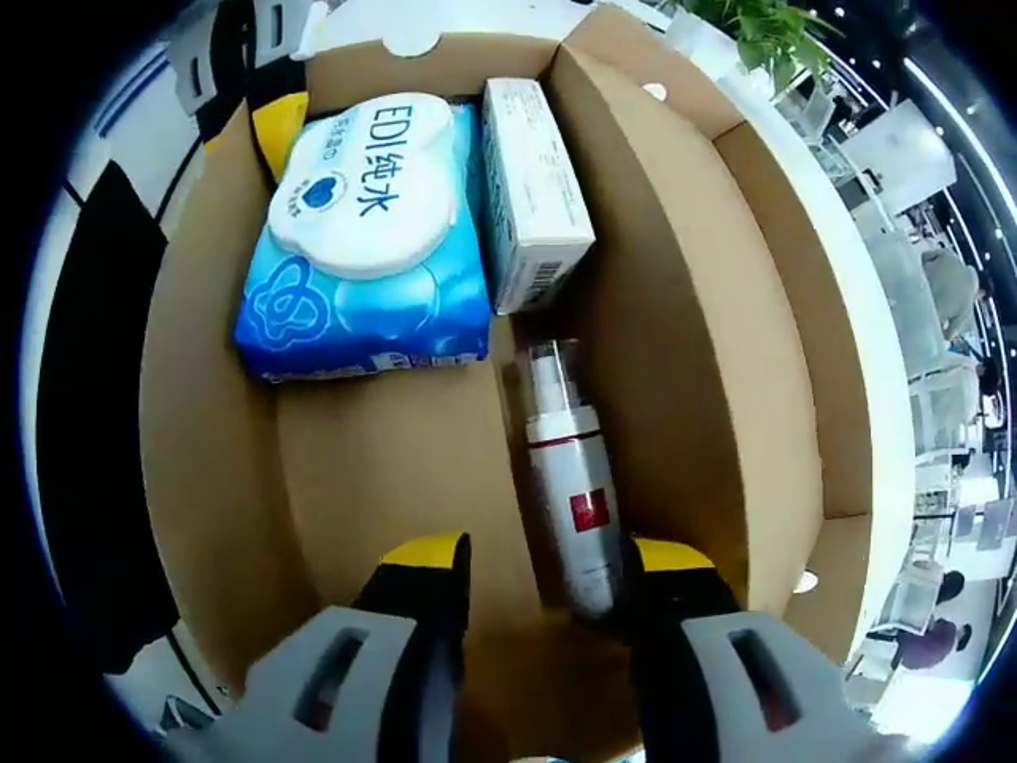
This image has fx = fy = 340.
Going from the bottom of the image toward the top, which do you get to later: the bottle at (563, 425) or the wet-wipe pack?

the wet-wipe pack

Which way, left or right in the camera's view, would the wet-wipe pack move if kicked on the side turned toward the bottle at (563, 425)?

left

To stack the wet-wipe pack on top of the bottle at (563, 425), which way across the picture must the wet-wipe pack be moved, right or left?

right

